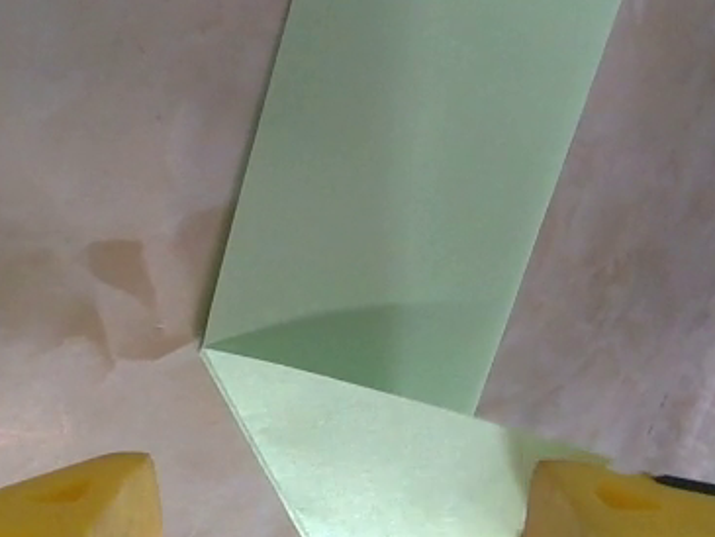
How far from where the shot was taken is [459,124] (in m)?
0.163

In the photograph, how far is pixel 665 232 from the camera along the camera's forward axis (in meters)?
0.273

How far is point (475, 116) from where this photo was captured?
0.166 meters

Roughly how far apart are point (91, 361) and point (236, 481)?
0.047 metres

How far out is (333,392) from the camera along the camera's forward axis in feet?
0.497

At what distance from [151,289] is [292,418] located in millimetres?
44

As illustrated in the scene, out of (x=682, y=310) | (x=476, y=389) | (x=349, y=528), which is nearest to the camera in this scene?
(x=349, y=528)

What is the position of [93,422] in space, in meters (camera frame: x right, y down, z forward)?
(-0.041, 0.024, 0.121)

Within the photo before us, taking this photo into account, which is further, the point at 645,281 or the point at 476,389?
the point at 645,281

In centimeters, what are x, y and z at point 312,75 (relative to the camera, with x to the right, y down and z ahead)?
(-0.8, -3.3, 12.8)

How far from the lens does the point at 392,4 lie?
0.446 ft

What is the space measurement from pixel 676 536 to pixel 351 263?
8.9cm

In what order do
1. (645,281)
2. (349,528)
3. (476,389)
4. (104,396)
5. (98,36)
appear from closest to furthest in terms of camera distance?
(98,36) → (104,396) → (349,528) → (476,389) → (645,281)

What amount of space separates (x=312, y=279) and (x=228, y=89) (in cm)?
4.3

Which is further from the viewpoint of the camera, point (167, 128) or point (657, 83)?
point (657, 83)

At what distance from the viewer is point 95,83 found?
0.331 feet

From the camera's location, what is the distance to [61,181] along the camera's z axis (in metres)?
0.103

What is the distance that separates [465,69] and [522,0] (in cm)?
2.2

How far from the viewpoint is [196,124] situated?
0.378 feet

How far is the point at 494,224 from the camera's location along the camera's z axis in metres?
0.187

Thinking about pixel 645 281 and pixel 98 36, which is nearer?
pixel 98 36

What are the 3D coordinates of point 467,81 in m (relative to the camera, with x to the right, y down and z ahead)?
(0.023, -0.039, 0.159)
